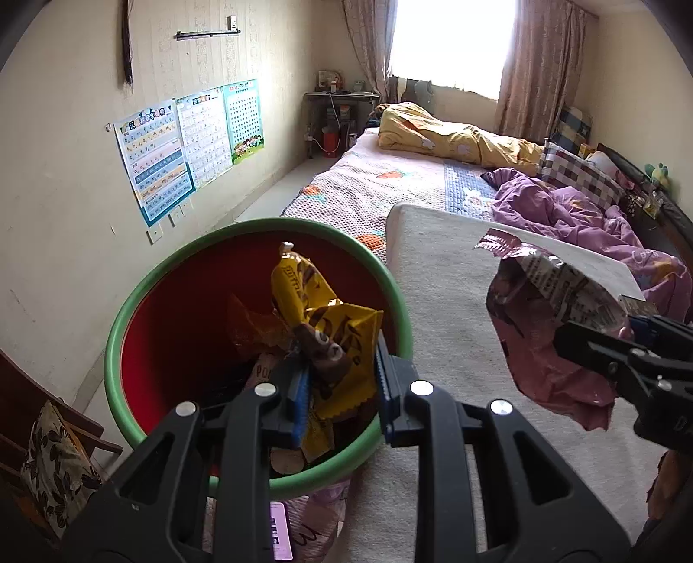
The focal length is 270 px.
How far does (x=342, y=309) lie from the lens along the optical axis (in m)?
0.103

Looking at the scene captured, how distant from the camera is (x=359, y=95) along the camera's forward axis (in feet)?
6.824

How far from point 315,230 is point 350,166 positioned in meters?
1.143

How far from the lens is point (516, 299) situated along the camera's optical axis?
0.116 metres

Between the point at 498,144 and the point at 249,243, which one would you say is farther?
the point at 498,144

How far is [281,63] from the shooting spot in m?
1.590

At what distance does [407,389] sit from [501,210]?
43.98 inches

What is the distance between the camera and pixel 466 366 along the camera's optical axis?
0.203 m

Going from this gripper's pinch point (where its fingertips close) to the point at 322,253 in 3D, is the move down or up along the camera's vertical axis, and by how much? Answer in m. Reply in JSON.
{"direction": "up", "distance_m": 0.051}

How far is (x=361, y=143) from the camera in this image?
156.9 centimetres

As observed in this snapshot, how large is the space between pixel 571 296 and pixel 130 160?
139.5 cm

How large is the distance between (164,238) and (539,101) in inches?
127.06

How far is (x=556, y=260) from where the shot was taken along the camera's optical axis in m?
0.106

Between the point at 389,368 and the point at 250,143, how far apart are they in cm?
197.5

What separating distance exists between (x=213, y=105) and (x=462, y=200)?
1460mm

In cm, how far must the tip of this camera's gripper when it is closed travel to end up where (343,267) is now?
10.9

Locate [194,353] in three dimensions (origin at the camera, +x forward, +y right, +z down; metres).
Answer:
(0.248, -0.165, 0.089)

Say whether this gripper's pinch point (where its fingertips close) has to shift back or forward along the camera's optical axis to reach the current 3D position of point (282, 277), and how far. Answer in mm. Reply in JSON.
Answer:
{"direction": "back", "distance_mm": 41}

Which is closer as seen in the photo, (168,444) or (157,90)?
(168,444)

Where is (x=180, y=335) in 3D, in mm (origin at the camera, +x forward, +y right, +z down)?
(227, -166, 65)

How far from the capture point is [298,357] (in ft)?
0.297

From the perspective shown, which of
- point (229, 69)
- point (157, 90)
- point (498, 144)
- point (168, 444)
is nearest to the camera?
point (168, 444)

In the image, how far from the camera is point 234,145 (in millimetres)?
1509

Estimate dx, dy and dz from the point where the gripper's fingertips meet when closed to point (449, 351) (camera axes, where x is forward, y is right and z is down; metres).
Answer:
(0.084, 0.093, 0.035)

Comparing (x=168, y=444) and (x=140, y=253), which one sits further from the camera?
(x=140, y=253)

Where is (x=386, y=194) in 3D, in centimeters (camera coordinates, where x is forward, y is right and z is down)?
(107.3, 17.5, -32.8)

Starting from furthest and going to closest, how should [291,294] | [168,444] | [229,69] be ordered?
[229,69] → [291,294] → [168,444]
